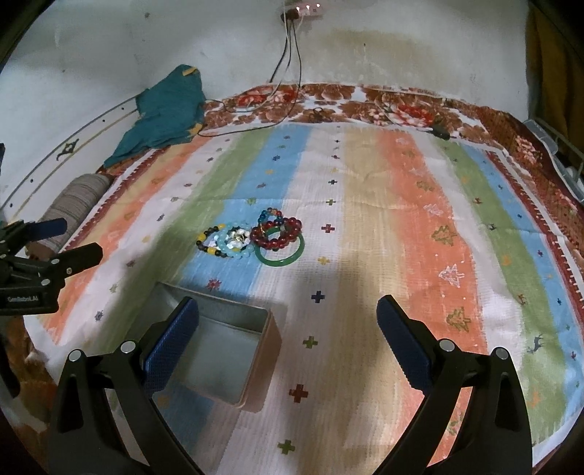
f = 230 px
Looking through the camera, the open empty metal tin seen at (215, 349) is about 221 millimetres away.
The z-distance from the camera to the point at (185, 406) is 168 millimetres.
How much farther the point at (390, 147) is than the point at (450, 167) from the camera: 73 millimetres.
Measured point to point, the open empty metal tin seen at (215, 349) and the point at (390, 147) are 571 millimetres apart.
